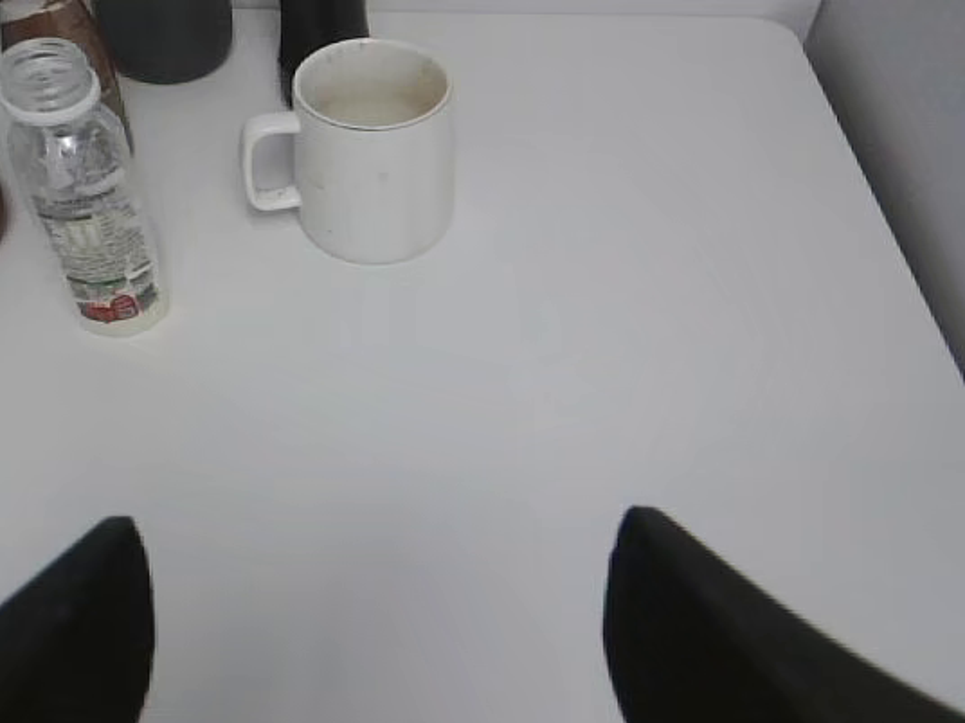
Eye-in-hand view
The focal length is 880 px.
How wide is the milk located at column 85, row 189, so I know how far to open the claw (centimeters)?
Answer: 4.3cm.
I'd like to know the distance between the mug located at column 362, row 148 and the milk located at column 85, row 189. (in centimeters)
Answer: 13.0cm.
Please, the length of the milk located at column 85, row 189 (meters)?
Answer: 0.136m.
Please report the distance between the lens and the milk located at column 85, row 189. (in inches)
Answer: 15.2in.
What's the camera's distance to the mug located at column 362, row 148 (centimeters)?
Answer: 42.7cm.
